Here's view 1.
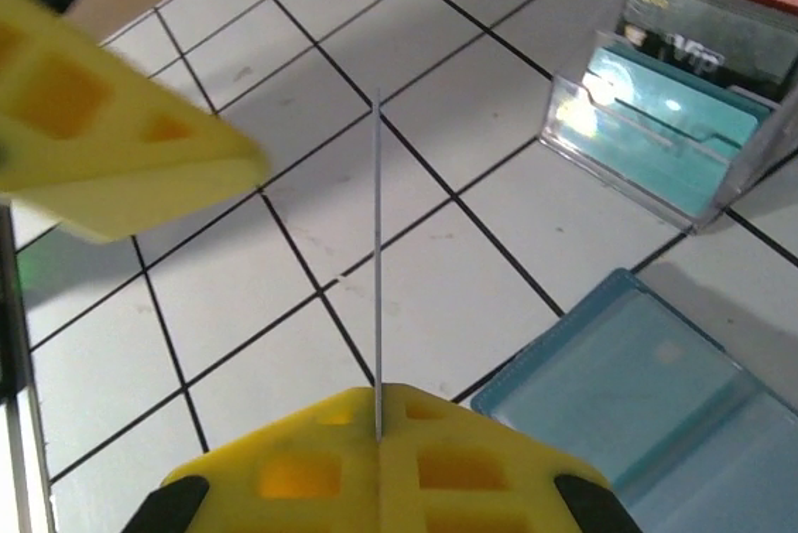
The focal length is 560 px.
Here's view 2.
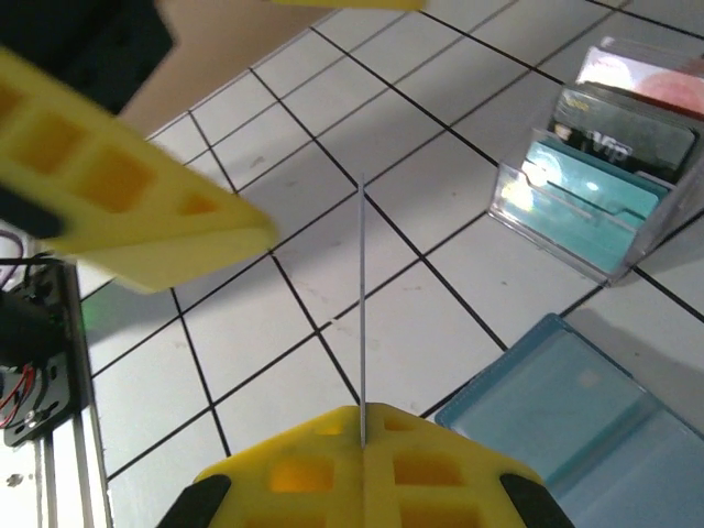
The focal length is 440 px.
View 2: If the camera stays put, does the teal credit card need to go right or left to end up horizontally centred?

Left.

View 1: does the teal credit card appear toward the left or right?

Right.

